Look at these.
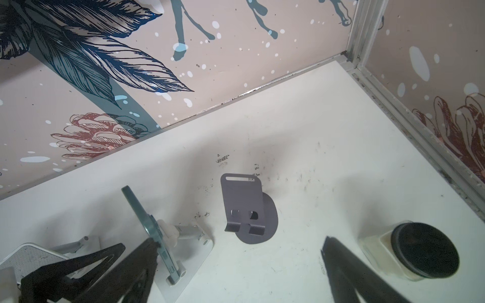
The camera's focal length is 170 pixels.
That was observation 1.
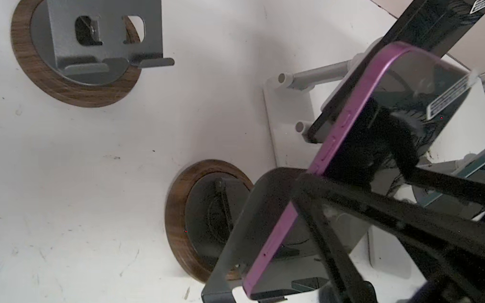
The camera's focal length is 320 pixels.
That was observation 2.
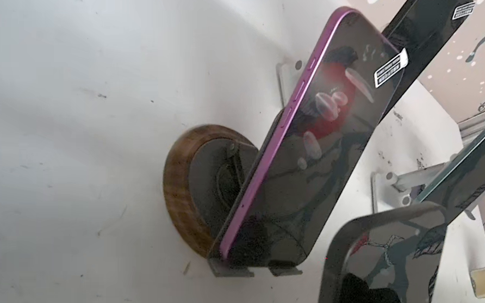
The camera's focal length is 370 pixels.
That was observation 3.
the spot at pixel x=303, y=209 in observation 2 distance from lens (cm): 15.9
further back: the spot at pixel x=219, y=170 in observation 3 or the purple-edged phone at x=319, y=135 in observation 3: spot at pixel x=219, y=170 in observation 3
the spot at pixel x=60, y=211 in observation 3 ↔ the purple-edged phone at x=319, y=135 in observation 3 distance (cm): 13.2
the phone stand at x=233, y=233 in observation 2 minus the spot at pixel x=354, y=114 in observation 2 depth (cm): 4.7
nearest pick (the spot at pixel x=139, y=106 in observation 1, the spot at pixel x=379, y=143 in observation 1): spot at pixel x=379, y=143 in observation 1
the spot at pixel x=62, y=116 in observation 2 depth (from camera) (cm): 20.4
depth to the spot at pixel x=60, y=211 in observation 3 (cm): 20.1
